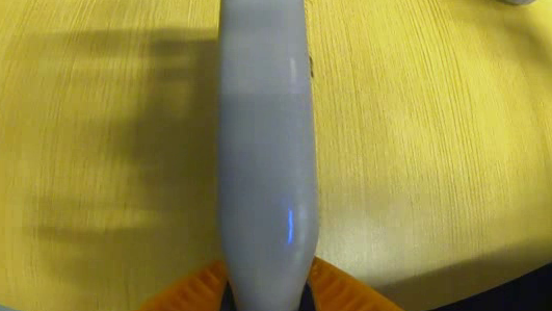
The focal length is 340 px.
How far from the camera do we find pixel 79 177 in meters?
0.182

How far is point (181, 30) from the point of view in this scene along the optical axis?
21.2 cm

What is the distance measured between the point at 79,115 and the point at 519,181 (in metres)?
0.342

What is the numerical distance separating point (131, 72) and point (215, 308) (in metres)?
0.173

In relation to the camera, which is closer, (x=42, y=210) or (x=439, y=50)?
(x=42, y=210)

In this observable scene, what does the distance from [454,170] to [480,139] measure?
42 mm

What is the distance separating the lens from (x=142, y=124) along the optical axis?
19.5 centimetres

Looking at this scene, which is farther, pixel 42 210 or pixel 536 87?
pixel 536 87

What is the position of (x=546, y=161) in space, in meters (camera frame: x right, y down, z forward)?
(0.255, 0.019, 0.239)

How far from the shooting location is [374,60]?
230 millimetres

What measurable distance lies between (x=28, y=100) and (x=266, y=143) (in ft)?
0.624

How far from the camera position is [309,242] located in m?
0.108

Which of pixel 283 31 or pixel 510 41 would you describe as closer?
pixel 283 31

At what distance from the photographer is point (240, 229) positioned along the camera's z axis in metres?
0.106

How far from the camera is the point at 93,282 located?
0.559 feet

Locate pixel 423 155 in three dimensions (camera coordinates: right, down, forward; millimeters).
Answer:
(104, 3, 220)

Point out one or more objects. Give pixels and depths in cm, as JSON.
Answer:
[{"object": "tabletop", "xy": [43, 93], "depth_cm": 18.8}, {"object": "small broom", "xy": [266, 144], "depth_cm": 10.9}]

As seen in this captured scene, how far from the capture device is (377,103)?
22.3 centimetres
